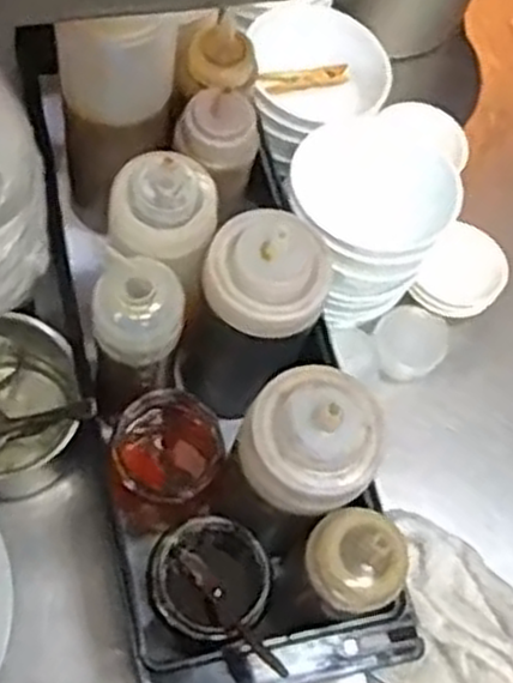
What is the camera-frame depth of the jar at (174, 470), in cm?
54.4
